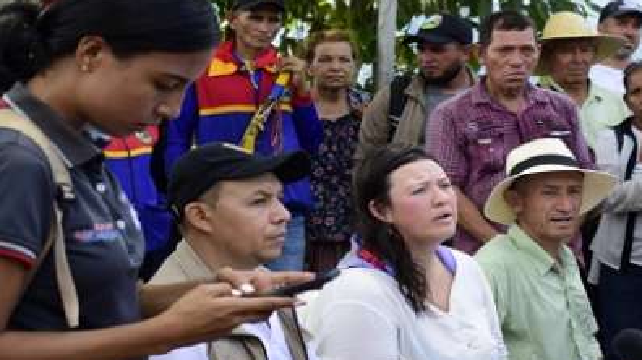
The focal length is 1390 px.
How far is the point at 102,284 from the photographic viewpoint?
2.20m

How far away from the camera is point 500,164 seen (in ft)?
19.5

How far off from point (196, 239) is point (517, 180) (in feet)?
5.95

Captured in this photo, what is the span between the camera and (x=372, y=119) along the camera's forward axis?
673cm

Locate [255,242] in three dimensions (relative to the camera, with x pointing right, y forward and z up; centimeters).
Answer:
(-17, 357, -16)

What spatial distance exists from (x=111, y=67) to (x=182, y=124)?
418 centimetres

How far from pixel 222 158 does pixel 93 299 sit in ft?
4.74

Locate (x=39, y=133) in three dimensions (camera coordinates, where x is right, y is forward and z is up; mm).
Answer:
(-439, 2166, 72)

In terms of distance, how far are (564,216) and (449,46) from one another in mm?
1880

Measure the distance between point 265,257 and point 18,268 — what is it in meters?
1.58

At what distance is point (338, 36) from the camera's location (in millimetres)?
7032

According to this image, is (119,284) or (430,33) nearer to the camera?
(119,284)

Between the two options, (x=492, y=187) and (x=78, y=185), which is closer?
(x=78, y=185)

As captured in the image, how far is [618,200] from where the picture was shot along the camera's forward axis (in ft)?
20.9

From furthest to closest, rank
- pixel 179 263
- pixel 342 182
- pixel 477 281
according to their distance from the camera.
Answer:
pixel 342 182 → pixel 477 281 → pixel 179 263

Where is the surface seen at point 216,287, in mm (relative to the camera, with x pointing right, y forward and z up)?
(-168, 2234, -173)

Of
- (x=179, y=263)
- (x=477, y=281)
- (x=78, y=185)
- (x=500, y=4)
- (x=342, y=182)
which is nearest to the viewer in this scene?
(x=78, y=185)

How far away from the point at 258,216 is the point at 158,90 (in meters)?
1.36

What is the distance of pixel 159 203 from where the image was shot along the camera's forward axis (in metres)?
6.12

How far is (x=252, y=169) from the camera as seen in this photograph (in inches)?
141

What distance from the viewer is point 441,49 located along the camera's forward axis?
6.67 meters

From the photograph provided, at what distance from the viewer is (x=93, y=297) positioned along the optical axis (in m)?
2.20

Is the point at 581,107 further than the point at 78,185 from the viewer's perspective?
Yes
